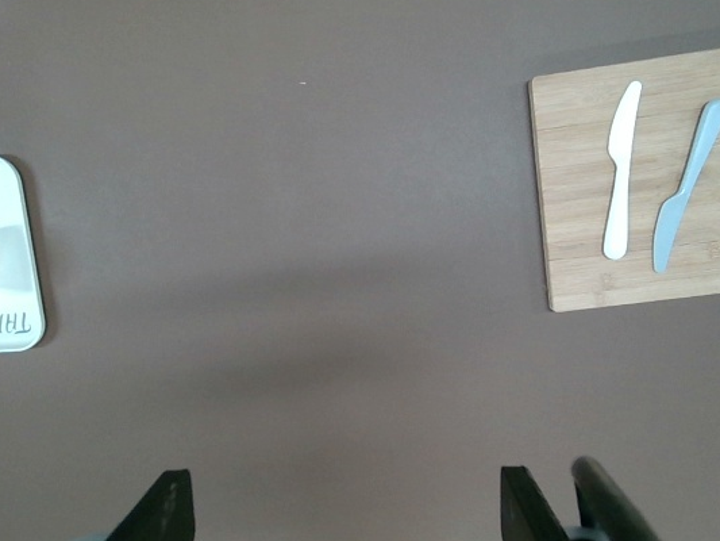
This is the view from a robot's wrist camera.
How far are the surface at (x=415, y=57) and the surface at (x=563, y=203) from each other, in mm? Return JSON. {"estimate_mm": 212}
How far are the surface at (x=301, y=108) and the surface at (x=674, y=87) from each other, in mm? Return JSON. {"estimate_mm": 371}
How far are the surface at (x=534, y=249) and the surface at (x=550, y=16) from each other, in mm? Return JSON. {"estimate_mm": 232}
